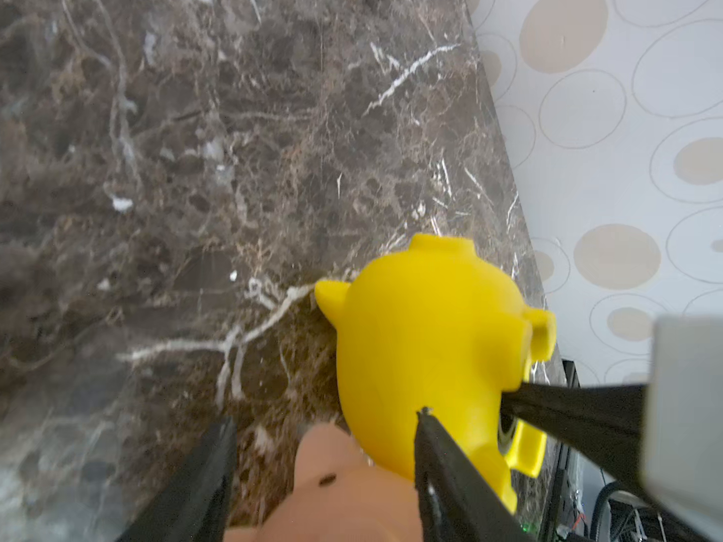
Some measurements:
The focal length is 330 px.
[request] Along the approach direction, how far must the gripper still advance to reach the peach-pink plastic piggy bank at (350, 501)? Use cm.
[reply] 0.7 cm from the fingertips.
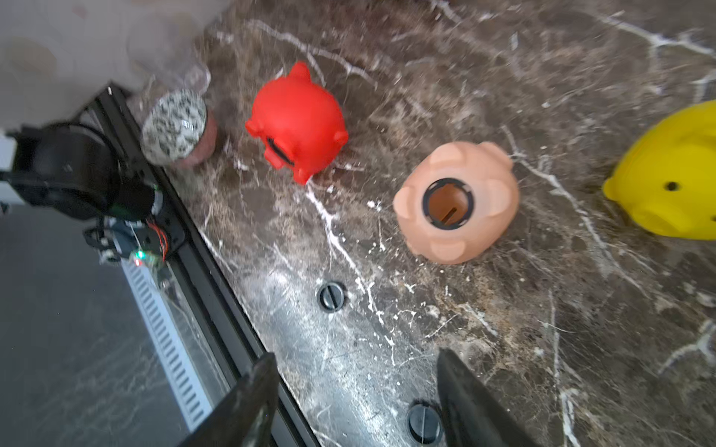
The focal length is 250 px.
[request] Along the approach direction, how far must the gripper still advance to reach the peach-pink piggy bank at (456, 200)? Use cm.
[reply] 14.8 cm from the fingertips.
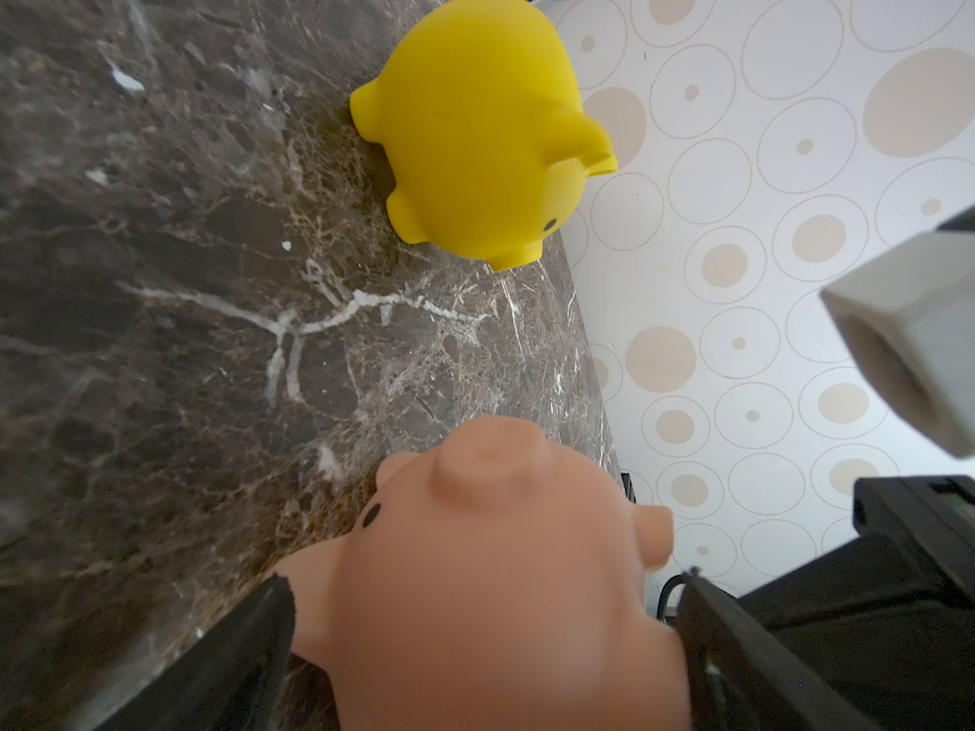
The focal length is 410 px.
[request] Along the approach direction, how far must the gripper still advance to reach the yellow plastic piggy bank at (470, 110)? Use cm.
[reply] 14.2 cm from the fingertips.
